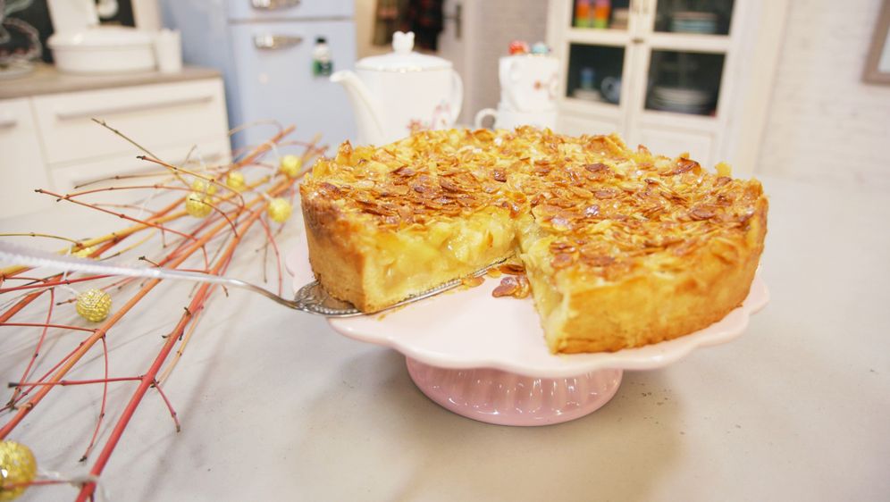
How far is the white teapot at pixel (401, 93) away from the white cup at pixel (516, 118)?
(A) 945 mm
(B) 217 mm
(C) 453 mm
(D) 1973 mm
(B)
depth of the white teapot at pixel (401, 93)
(A) 1071 mm
(B) 566 mm
(A)
So how far away from us is the white cup at pixel (516, 118) in this picture?
(A) 756 mm
(B) 1839 mm
(C) 1179 mm
(D) 2869 mm
(C)
Can you tell how far the spot at (673, 335) is from the camera?
(A) 628 mm
(B) 1170 mm
(C) 337 mm
(D) 181 mm
(A)
